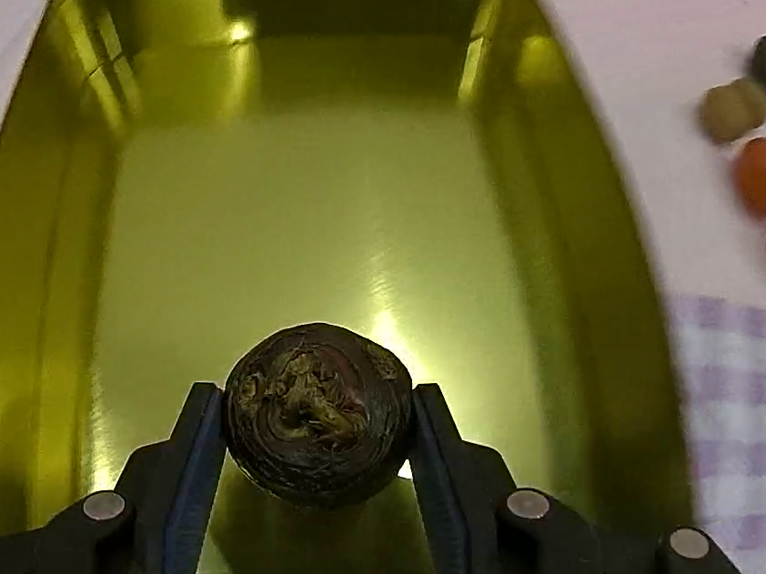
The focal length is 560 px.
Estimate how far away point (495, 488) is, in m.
0.08
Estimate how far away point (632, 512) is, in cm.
12.5
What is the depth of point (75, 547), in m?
0.07
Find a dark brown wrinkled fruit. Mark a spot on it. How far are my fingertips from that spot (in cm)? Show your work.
Where the fingertips would meet: at (316, 402), depth: about 13.1 cm
Dark brown wrinkled fruit: at (317, 407), depth: about 10.4 cm
Forward = object depth - fingertip depth = 10.4 - 13.1 = -2.7 cm
Right of the fingertips: about 0.0 cm
Down from the fingertips: about -0.6 cm
Total distance = sqrt(forward^2 + right^2 + down^2) = sqrt((-2.7)^2 + 0.0^2 + (-0.6)^2) = 2.8 cm
